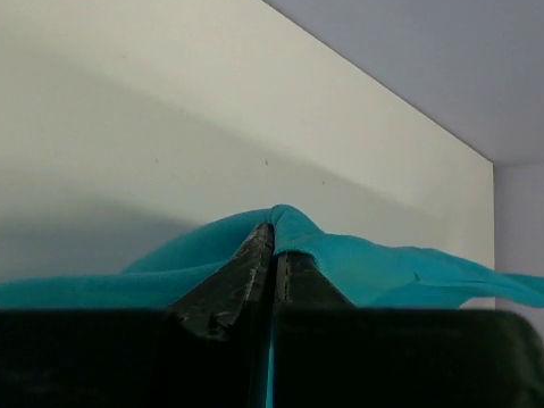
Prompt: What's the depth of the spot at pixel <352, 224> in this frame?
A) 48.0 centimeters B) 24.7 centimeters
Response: A)

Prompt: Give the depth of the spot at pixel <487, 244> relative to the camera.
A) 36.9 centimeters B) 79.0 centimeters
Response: B)

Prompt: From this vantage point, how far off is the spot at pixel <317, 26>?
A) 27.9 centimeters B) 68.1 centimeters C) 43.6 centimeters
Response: C)

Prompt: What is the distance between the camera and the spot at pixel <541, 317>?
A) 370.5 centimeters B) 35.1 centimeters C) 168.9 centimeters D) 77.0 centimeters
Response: D)

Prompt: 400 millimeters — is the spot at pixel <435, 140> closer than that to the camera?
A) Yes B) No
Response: B)

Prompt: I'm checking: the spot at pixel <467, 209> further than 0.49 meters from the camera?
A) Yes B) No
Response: A)

